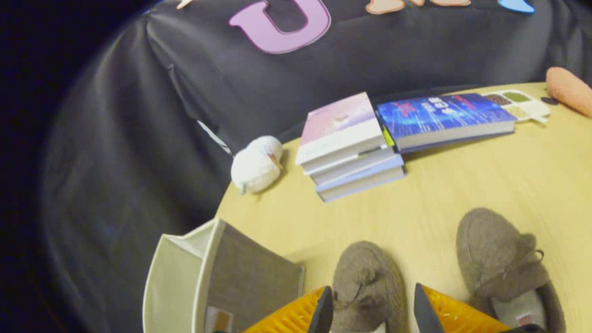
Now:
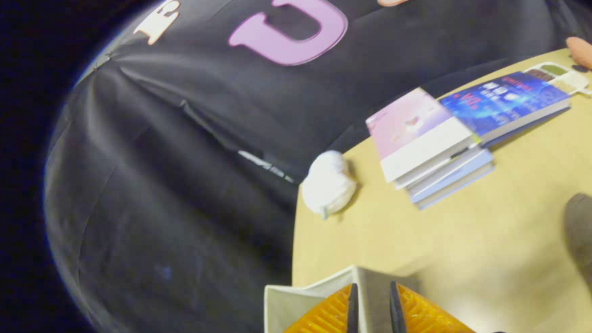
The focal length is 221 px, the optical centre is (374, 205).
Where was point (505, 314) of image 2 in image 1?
hidden
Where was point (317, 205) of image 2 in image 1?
[239, 180]
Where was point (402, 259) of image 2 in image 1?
[296, 245]
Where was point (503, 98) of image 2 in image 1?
[439, 111]
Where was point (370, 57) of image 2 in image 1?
[341, 58]
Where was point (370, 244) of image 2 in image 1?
[272, 227]
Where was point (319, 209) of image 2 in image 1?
[240, 184]
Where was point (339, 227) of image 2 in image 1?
[255, 206]
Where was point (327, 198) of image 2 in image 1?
[249, 175]
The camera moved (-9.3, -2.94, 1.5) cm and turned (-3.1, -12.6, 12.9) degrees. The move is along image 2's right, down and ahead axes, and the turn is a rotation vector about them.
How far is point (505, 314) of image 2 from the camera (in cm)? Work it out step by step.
Match in image 1: hidden, so can't triangulate
Estimated depth ≈ 23.8 cm
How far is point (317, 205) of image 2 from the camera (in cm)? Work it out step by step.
Match in image 1: (239, 180)
Lens distortion: too large to triangulate
Estimated depth ≈ 50.3 cm
